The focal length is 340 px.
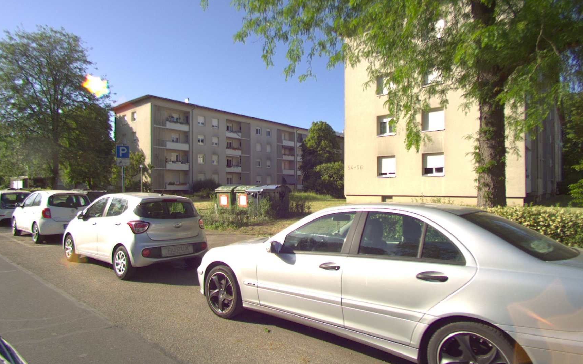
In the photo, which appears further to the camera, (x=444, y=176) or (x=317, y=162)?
(x=317, y=162)

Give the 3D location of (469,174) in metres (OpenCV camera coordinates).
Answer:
(10.23, -0.45, 20.17)

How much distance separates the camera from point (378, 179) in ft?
77.4

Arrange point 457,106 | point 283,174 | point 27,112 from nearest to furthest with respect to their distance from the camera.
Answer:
point 457,106
point 27,112
point 283,174

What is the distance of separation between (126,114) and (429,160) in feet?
138

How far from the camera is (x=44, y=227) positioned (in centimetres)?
930

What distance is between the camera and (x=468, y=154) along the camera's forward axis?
2019 cm

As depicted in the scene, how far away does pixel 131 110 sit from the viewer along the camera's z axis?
46.6 m

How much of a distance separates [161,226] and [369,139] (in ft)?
66.1

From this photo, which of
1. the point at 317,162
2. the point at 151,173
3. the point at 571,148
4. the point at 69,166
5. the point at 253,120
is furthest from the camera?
the point at 571,148

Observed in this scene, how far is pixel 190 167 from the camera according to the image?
157 feet

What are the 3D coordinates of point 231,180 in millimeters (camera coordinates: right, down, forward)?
(-10073, -272, 56085)

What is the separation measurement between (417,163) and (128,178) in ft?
112

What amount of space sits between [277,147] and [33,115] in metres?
39.0

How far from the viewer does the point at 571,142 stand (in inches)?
2823

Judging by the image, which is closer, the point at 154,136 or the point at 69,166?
the point at 69,166

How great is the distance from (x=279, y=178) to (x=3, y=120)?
42098 mm

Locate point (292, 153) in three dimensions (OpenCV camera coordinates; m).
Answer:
(0.03, -5.51, 67.14)

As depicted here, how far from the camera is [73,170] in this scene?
129 feet

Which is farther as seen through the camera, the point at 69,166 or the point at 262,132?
the point at 262,132

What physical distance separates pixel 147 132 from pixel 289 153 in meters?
30.3

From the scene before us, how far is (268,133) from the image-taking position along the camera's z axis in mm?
61685

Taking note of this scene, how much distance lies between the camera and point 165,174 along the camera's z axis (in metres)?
46.4
